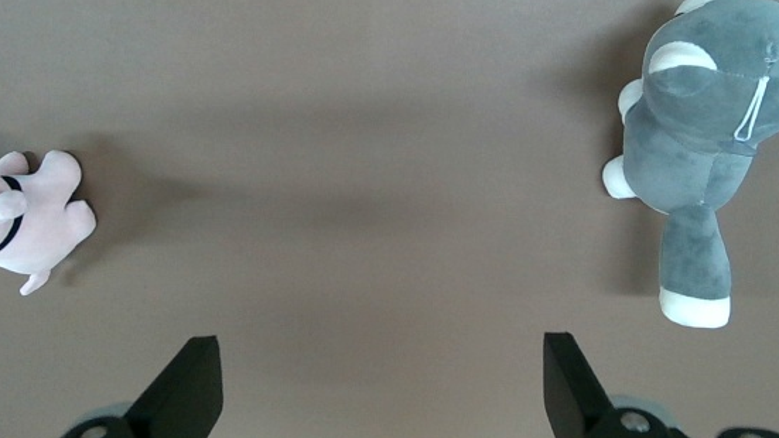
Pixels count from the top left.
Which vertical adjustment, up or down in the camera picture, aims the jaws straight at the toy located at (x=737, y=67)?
up
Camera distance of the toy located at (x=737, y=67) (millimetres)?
about 350 mm
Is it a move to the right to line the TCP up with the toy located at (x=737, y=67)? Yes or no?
yes
